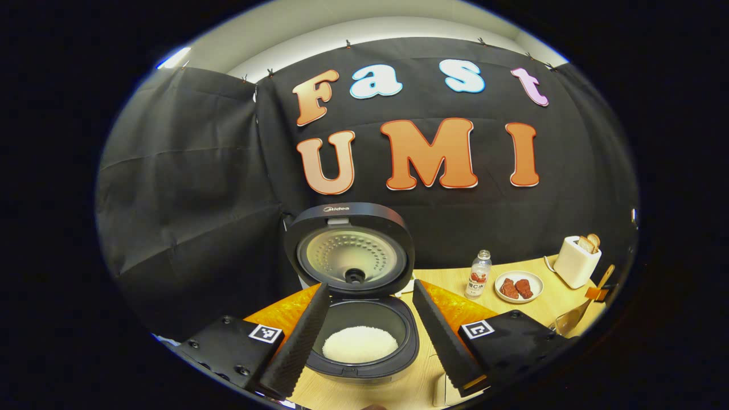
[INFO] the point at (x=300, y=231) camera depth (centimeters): 27
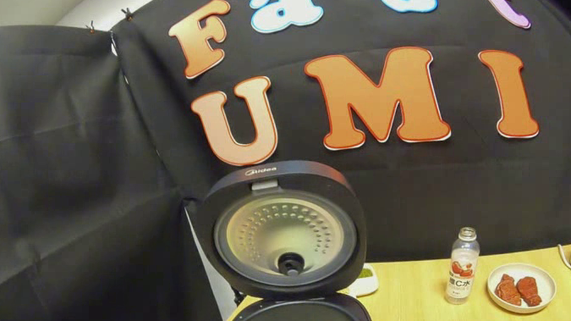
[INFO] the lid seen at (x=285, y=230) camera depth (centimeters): 37
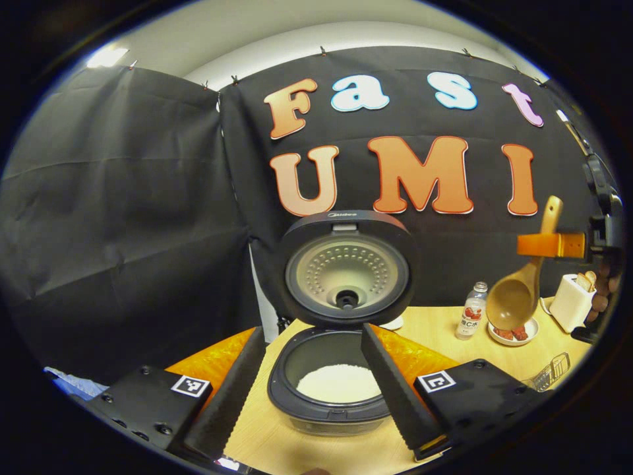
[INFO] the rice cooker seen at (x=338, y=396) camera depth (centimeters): 28
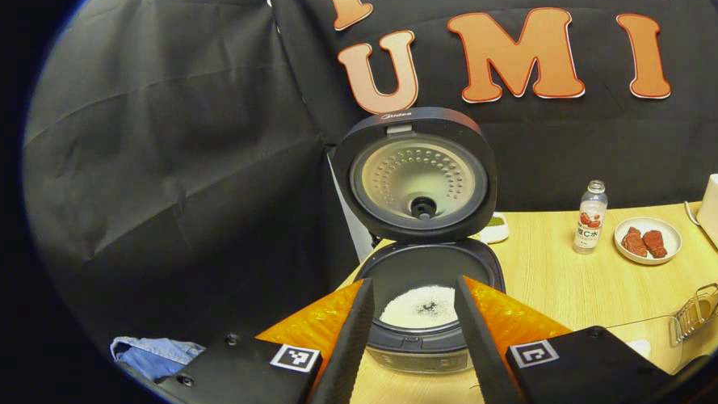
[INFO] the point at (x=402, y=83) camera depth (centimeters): 74
